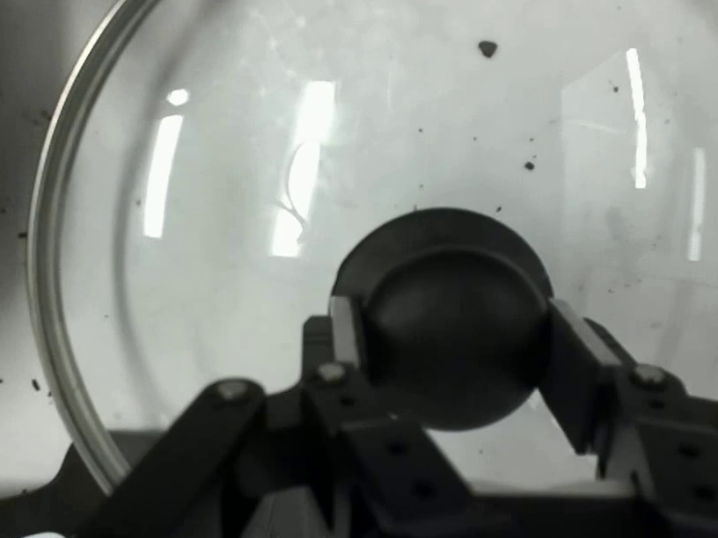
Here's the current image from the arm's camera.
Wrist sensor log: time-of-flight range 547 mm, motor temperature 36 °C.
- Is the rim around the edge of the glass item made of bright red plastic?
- No, the rim is silvery.
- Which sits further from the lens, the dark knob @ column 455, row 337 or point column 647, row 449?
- the dark knob @ column 455, row 337
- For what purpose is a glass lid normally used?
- Covering a pot or pan.
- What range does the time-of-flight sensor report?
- 547 mm
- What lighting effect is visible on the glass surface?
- Bright, elongated reflections of light.
